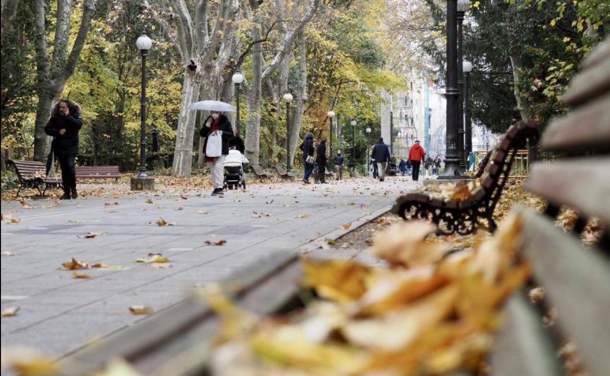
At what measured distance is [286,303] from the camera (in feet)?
5.23

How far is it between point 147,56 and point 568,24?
2279 centimetres

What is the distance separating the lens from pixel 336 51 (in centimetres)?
4869

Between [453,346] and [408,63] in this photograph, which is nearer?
[453,346]

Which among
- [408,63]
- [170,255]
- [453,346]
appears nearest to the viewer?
[453,346]

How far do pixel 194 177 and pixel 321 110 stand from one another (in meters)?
23.5

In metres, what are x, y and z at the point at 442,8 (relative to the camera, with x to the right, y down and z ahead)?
(5.83, -7.63, 36.03)

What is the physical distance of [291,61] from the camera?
156 feet

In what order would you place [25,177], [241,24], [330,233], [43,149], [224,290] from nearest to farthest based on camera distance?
[224,290] < [330,233] < [25,177] < [43,149] < [241,24]

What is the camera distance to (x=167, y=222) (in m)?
11.4

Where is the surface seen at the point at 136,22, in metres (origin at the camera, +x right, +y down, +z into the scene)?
(-7.90, -7.79, 39.94)

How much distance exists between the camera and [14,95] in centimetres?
2095

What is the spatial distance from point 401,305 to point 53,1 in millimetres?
34513

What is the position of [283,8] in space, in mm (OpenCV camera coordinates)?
(-935, -7746, 36594)

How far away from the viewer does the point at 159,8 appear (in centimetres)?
3400

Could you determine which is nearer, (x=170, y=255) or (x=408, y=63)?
(x=170, y=255)

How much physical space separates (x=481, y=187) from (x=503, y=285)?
687 centimetres

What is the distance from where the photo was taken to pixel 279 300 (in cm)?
158

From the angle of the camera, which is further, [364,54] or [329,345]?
[364,54]

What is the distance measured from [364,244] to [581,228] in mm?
6094

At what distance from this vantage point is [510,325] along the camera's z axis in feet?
4.06

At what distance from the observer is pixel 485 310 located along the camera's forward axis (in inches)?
51.2

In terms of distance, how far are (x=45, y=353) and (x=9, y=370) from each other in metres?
0.38
